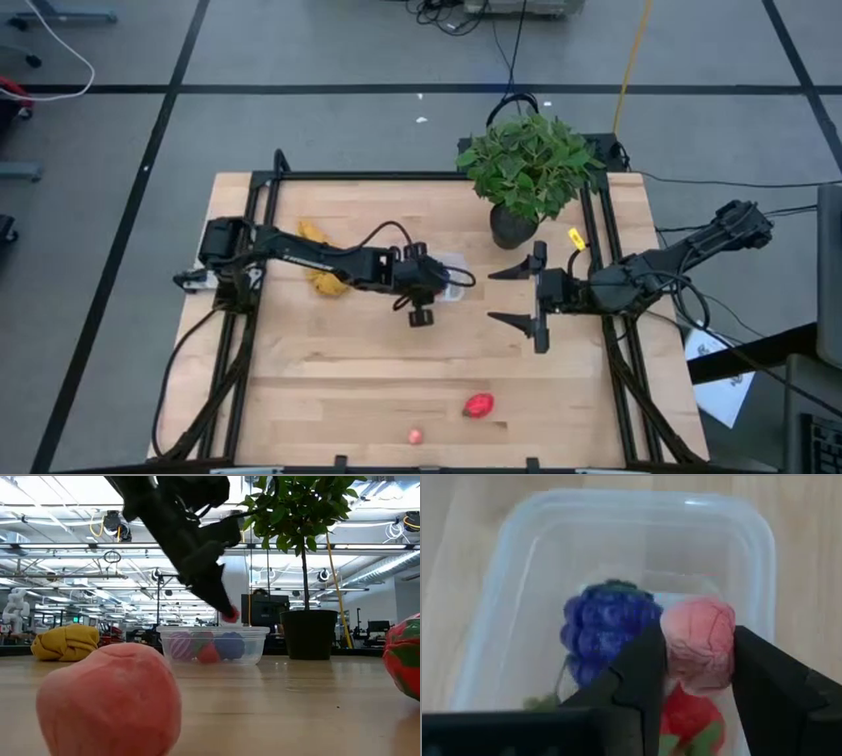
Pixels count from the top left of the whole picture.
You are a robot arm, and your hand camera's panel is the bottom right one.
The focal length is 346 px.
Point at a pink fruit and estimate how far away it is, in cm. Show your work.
Pixel: (699, 642)
Endpoints: (697, 596), (697, 693)
Span in pixels = 693 − 596 = 97 px
Physical span ≈ 2.8 cm
Distance from the camera = focal length × physical span ÷ span in pixels = 346 × 2.8 ÷ 97 = 10.0 cm
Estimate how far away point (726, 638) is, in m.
0.096
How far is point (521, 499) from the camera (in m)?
0.226
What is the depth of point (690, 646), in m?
0.093
